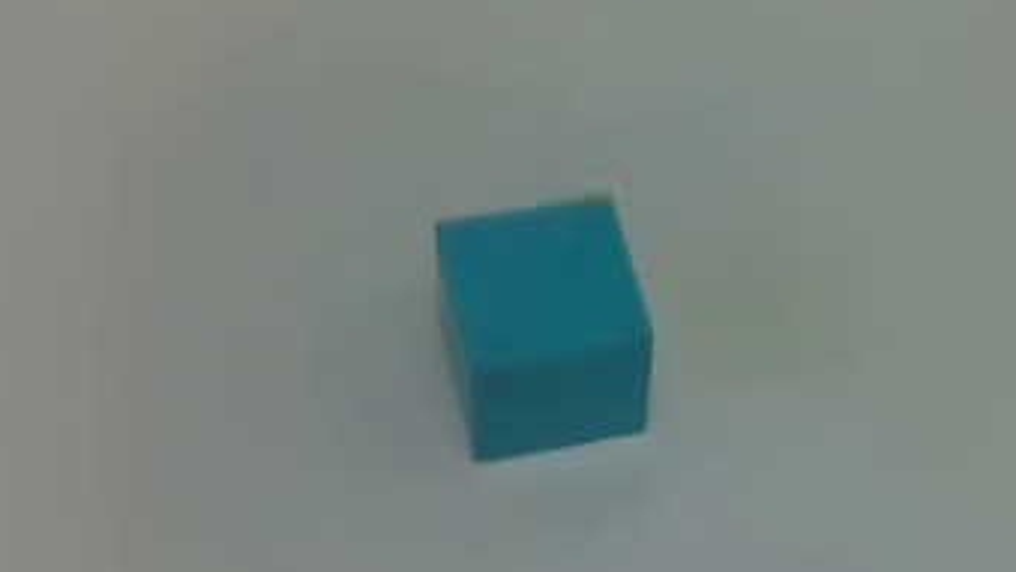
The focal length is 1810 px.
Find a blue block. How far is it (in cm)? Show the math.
Pixel: (543, 312)
Edges: (525, 212), (570, 444)
Size in pixels = sqrt((570 - 525)^2 + (444 - 212)^2) = 236 px
Real size: about 5.0 cm
Depth = focal length * real size / size in pixels = 1810 * 5.0 / 236 = 38.3 cm
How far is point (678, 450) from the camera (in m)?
0.394
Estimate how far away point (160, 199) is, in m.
0.425
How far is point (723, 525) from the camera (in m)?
0.384
